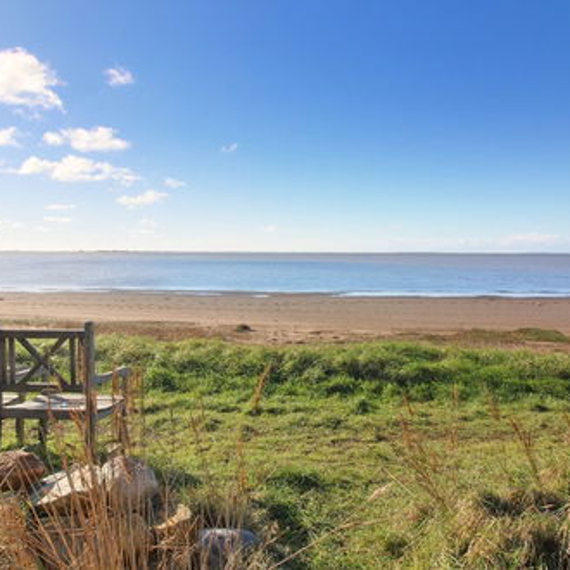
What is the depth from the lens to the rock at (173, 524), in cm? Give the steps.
Edges: (157, 547), (193, 513)
Actual size across the line of sight: about 30.7 cm
Apparent size = sqrt((193 - 157)^2 + (547 - 513)^2) = 50 px
Focal length: about 550 px
Depth = focal length * actual size / apparent size = 550 * 30.7 / 50 = 337.7 cm
